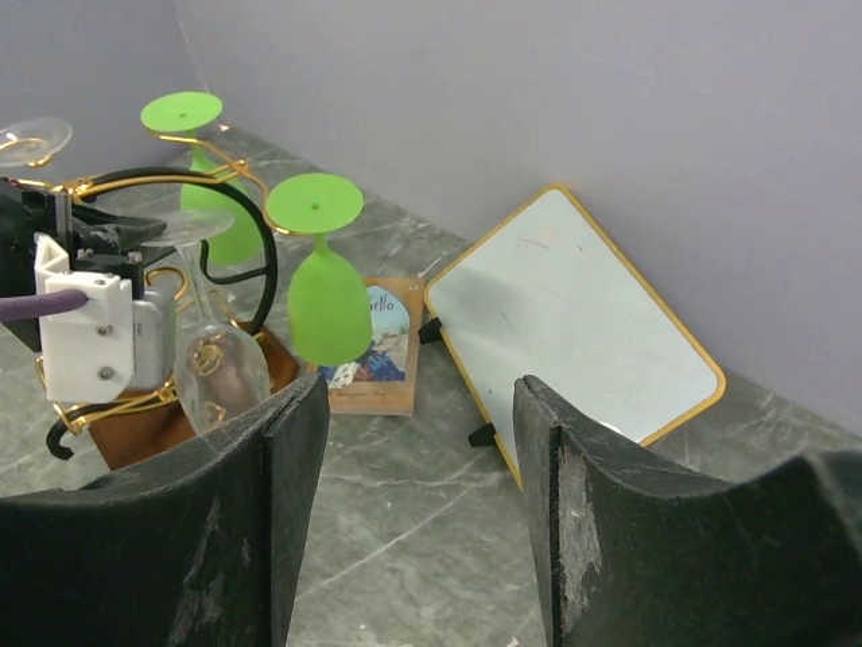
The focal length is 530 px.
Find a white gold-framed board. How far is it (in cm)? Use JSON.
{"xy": [579, 337], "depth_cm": 52.9}
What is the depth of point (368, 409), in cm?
58.2
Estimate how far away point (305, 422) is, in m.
0.119
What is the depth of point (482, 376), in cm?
57.5
